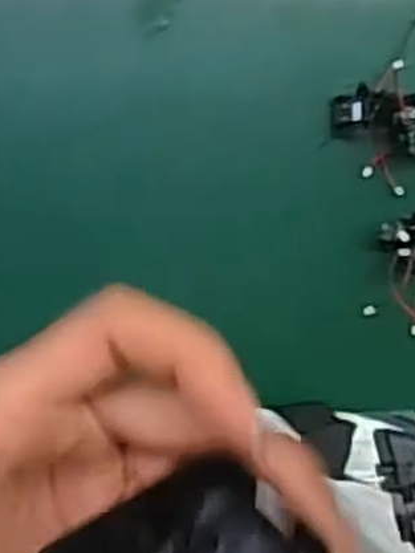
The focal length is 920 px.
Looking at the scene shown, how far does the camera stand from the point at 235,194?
1.732 ft

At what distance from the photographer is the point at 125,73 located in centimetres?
52.1

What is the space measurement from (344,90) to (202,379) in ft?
1.19

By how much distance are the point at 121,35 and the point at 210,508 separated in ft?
1.16

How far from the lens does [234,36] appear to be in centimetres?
53.1

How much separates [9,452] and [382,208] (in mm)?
359

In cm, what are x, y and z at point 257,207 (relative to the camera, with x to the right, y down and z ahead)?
(2.8, -3.9, 52.9)

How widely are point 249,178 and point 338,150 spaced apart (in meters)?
0.06

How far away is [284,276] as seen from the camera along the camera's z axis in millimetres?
524

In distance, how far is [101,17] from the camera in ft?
1.70

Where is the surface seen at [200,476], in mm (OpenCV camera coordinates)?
(-2, 50, 230)

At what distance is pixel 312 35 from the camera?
535 millimetres

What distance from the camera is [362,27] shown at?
537 millimetres

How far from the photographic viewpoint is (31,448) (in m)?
0.22

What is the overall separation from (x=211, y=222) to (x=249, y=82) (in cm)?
8.4

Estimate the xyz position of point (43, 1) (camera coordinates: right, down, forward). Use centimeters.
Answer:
(-9.3, -15.6, 51.3)

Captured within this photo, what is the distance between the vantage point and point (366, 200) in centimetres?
53.9

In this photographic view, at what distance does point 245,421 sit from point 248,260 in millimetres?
316
